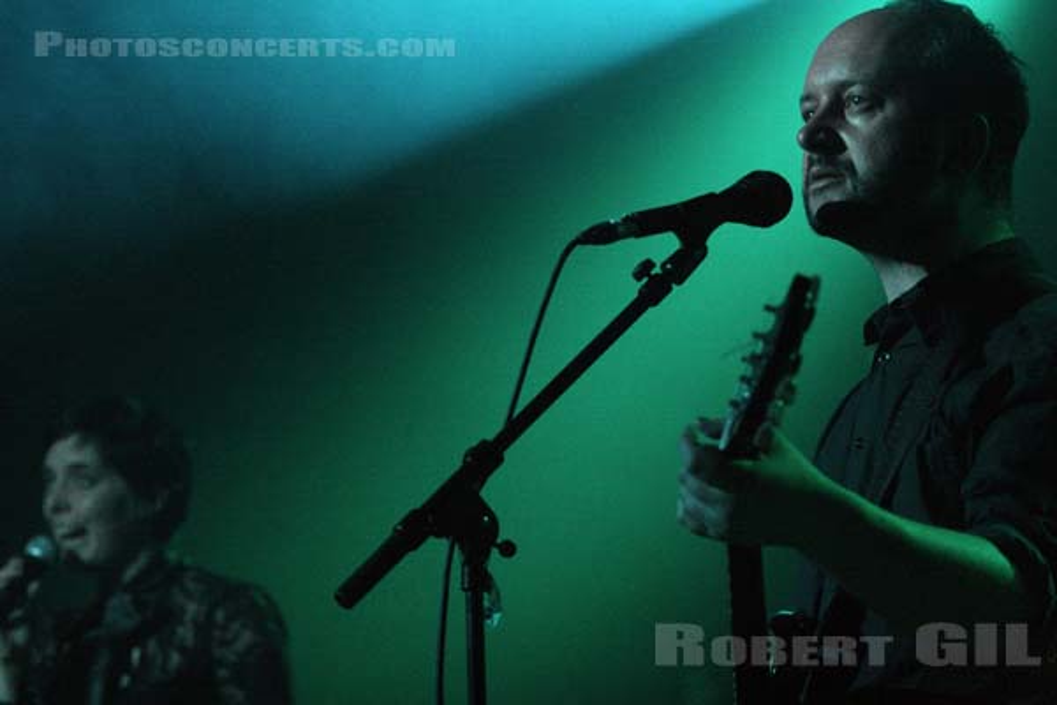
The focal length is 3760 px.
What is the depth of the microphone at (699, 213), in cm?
340.4
